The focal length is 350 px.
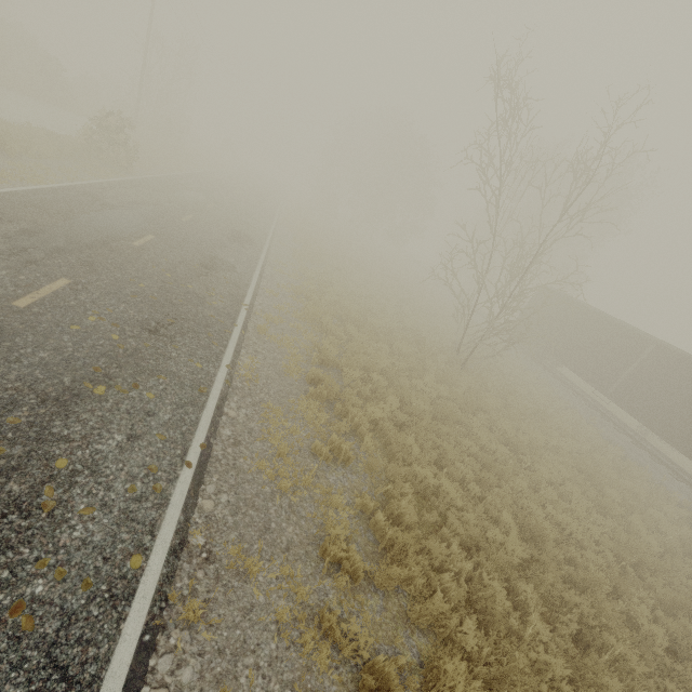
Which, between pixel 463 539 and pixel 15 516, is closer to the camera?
pixel 15 516

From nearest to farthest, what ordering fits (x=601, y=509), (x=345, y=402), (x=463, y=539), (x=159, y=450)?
(x=159, y=450), (x=463, y=539), (x=345, y=402), (x=601, y=509)

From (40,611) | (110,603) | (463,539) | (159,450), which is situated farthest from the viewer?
(463,539)

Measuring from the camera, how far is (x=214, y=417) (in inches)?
246

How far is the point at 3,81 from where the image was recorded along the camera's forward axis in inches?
934

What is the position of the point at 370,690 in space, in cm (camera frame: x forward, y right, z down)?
(384, 27, 383)

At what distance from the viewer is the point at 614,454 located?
51.4 ft

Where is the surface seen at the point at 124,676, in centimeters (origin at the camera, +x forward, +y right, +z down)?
(306, -196, 293)

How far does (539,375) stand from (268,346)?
62.0 ft

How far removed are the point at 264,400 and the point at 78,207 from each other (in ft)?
31.3

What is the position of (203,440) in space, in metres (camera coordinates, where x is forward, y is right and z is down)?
(5.67, -2.33, 1.55)

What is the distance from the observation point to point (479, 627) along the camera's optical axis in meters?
5.40

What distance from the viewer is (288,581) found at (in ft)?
14.9

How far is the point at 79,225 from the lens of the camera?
32.6 ft

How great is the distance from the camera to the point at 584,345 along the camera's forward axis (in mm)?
21266

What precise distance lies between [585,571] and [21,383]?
35.0 ft

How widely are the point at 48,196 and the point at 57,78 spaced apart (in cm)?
2532

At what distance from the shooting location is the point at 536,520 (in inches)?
294

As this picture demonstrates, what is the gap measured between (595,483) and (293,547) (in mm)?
11575

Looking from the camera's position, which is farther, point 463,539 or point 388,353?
point 388,353

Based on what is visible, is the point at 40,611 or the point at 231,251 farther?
the point at 231,251

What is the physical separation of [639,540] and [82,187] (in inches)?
857

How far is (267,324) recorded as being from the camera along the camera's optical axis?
1080cm
